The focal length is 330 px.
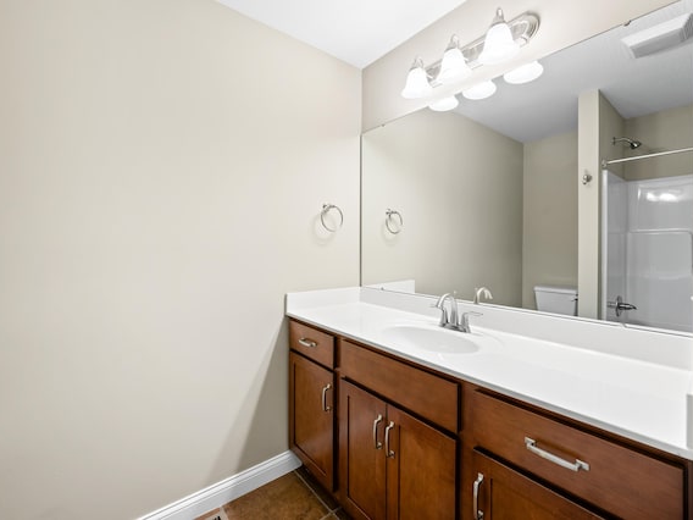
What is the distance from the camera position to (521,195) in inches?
55.5

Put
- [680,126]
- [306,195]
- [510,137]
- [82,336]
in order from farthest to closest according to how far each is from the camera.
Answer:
[306,195], [510,137], [82,336], [680,126]

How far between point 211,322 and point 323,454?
808 millimetres

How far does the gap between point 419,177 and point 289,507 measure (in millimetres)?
1806

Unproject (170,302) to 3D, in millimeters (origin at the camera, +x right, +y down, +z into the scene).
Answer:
(-776, 185, 1412)

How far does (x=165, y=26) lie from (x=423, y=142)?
4.36ft

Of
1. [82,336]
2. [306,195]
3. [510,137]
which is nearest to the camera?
[82,336]

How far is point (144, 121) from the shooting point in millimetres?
1333

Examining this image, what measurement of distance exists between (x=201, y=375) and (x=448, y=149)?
1.66 metres

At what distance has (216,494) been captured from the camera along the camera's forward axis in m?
1.53

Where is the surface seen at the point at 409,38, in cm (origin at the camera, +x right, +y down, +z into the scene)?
(34, -121, 180)

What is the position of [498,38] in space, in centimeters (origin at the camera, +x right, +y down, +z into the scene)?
(61, -89, 133)

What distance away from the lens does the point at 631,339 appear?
1098mm

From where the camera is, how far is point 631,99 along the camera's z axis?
1.11 metres

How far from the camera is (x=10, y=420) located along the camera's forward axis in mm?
1098

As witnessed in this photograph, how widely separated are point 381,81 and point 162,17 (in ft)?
3.84

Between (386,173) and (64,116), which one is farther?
(386,173)

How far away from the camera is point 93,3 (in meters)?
1.22

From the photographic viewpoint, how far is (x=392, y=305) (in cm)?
192

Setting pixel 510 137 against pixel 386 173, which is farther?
pixel 386 173

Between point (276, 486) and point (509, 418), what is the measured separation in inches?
54.0

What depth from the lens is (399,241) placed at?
6.40 feet

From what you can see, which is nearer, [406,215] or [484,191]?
[484,191]
